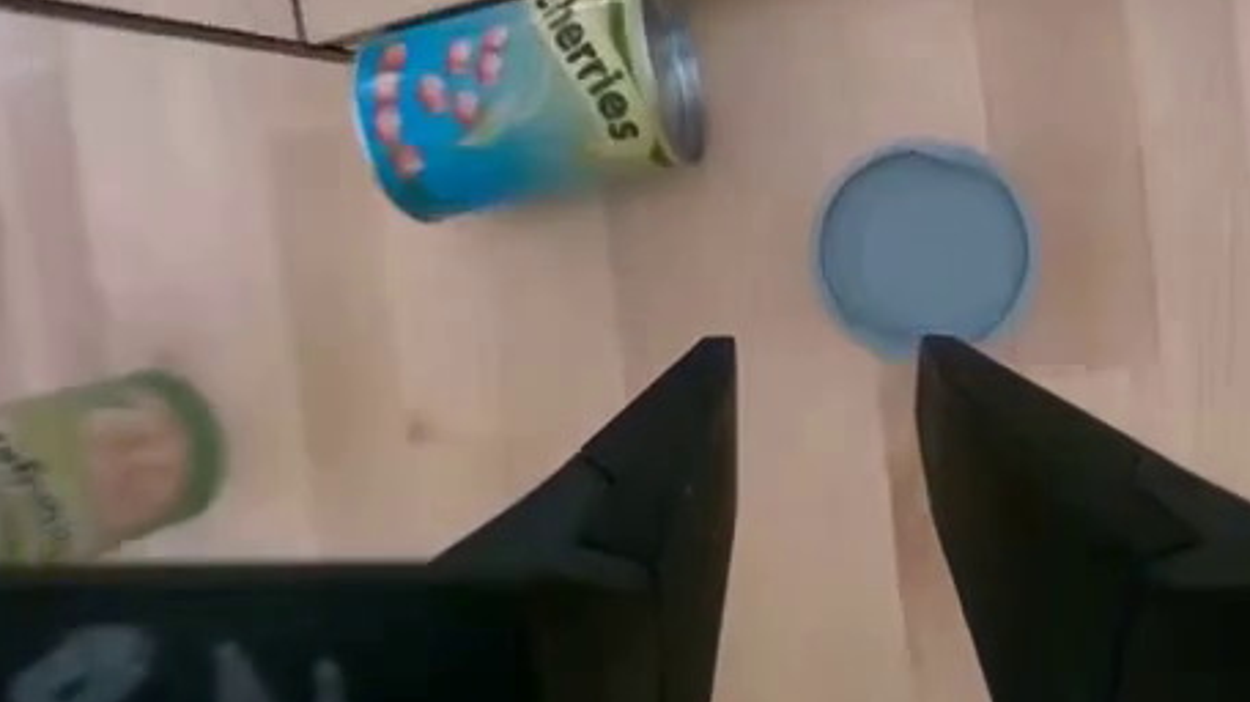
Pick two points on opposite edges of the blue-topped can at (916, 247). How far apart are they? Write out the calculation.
Real span ≈ 6.1 cm
Edges: (818, 272), (1026, 220)
Span in pixels = √((1026 − 818)² + (272 − 220)²) = 214 px
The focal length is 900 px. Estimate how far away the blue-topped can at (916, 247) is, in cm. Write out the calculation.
Depth = focal length × real span / span in pixels = 900 × 6.1 / 214 = 25.7 cm
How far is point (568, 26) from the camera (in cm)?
26.7
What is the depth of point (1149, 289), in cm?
29.6
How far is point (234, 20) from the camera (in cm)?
36.3
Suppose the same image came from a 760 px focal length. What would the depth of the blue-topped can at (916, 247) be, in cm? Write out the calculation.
Depth = focal length × real span / span in pixels = 760 × 6.1 / 214 = 21.7 cm
